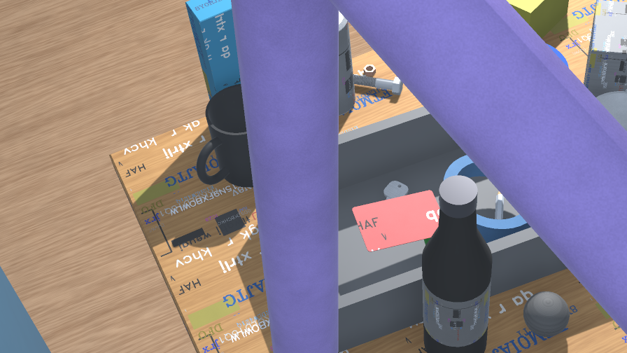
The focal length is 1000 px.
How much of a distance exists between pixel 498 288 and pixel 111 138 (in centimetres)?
125.6

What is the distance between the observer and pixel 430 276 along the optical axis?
852mm

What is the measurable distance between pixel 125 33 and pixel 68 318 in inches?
29.63

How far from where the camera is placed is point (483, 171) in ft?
1.025

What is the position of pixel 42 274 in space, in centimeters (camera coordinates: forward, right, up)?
(186.8, -50.5, -18.2)

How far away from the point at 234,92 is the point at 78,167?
1.010 metres

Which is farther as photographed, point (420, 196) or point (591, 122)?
point (420, 196)

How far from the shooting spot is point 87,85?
2.183m

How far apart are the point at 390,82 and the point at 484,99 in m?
0.886

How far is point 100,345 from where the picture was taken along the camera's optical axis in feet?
5.761

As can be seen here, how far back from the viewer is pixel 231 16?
1.043 meters

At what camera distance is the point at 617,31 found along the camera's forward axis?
103.3 cm

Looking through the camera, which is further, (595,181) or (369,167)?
(369,167)

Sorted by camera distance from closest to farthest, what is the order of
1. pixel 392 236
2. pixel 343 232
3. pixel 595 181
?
pixel 595 181 → pixel 392 236 → pixel 343 232

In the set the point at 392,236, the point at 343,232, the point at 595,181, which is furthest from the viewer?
the point at 343,232

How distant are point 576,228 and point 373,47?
0.085 meters

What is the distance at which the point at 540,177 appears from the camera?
29.5cm

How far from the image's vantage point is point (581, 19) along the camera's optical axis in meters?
1.237

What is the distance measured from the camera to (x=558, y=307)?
0.934 meters

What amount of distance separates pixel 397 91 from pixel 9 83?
1.297 metres

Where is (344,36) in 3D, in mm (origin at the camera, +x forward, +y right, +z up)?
(1087, 34, 151)

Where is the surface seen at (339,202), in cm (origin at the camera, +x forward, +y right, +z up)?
(108.6, 2.8, -2.8)
